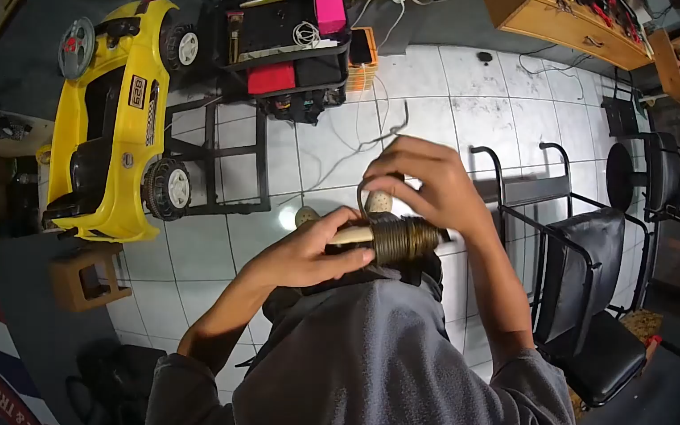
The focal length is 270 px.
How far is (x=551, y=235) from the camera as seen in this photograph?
748 millimetres

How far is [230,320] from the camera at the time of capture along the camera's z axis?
28.3 cm

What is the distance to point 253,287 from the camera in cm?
26.7

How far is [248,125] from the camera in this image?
4.049 ft

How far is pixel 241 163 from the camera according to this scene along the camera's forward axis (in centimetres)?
125.8

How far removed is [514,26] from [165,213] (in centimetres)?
99.0

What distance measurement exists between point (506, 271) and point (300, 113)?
1.079 m

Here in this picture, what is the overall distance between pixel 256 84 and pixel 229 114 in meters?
0.468

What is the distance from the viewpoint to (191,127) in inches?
48.66

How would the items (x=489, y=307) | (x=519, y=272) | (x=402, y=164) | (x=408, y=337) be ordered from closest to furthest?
(x=402, y=164) < (x=408, y=337) < (x=489, y=307) < (x=519, y=272)

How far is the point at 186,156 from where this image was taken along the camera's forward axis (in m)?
1.255

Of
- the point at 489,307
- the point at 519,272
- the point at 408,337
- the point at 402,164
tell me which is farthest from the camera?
the point at 519,272

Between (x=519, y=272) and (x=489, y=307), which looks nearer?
(x=489, y=307)

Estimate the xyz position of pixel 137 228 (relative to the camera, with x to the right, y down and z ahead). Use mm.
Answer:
(-455, 41, 493)

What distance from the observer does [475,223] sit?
0.239 metres

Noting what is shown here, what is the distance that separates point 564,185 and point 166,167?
165.1 centimetres

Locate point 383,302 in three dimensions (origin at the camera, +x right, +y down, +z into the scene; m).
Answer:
(0.054, 0.110, 0.319)

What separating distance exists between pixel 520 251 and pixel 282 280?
4.941 feet

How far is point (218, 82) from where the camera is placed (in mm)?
1231

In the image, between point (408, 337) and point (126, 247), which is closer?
point (408, 337)

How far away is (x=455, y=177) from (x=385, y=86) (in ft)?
3.826

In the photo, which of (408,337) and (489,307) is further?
(489,307)

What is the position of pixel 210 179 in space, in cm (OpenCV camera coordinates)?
(-65.0, -16.3, 125.7)
